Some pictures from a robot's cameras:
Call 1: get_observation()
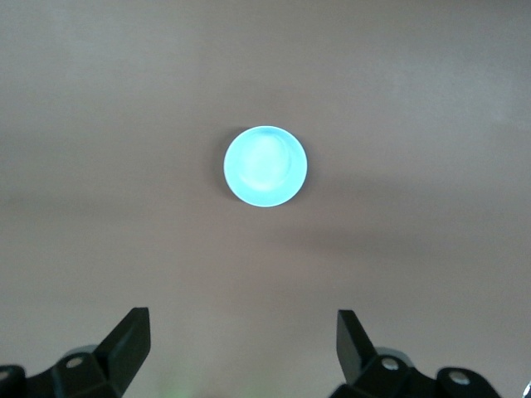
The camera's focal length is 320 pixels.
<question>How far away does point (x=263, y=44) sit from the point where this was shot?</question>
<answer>Approx. 457 mm</answer>
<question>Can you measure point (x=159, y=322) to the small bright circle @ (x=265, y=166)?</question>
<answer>Approx. 343 mm</answer>
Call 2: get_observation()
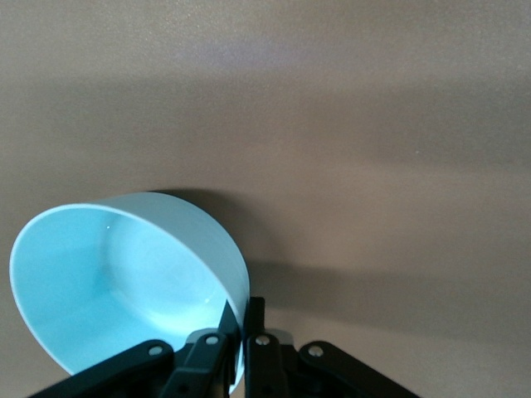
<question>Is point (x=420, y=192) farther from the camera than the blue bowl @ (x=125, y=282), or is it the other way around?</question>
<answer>The blue bowl @ (x=125, y=282)</answer>
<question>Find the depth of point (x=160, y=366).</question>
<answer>Approx. 106 mm</answer>
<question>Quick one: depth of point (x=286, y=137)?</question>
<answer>Approx. 142 mm</answer>
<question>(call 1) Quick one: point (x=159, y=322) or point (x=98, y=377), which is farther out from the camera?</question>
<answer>Point (x=159, y=322)</answer>
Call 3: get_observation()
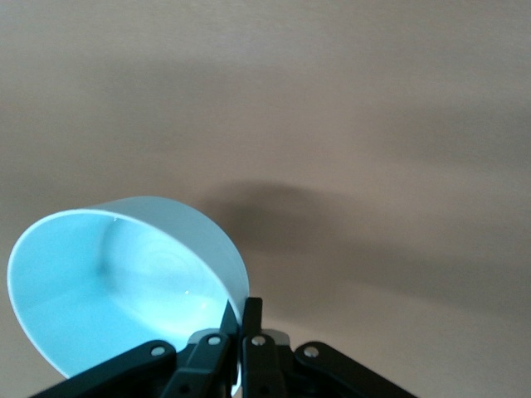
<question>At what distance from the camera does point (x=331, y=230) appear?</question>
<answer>Approx. 220 mm</answer>
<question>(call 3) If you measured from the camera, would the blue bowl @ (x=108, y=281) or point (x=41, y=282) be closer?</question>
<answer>Point (x=41, y=282)</answer>
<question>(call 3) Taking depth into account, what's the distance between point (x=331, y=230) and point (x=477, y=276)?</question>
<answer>Approx. 97 mm</answer>
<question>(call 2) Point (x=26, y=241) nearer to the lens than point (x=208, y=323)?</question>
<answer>Yes</answer>
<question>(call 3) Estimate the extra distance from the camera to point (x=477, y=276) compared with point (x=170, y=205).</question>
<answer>Approx. 53 mm</answer>
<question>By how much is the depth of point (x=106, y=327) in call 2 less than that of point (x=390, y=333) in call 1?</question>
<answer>433 mm</answer>
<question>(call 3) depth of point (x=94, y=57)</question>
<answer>Approx. 222 mm</answer>
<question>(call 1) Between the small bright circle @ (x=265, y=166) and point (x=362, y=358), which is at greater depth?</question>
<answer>The small bright circle @ (x=265, y=166)</answer>
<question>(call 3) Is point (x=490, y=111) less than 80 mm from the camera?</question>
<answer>No</answer>
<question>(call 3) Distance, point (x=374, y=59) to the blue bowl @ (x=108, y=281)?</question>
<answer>Approx. 200 mm</answer>
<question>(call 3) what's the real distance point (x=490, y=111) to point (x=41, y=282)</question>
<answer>Approx. 248 mm</answer>
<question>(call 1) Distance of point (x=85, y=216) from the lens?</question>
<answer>Approx. 513 mm</answer>
